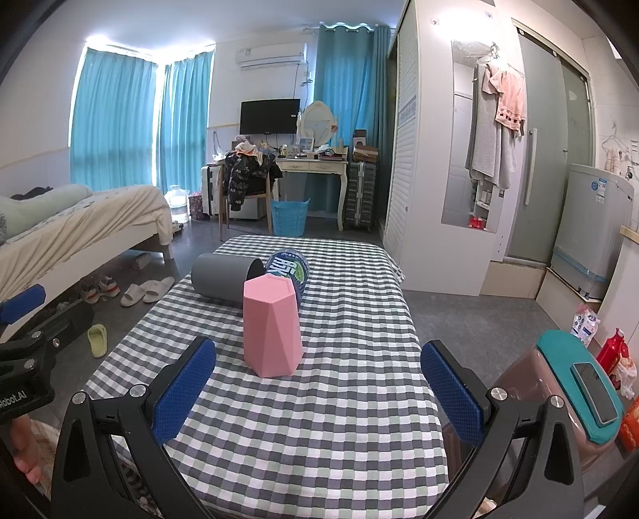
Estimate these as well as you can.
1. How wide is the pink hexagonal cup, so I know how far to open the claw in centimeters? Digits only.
5.5
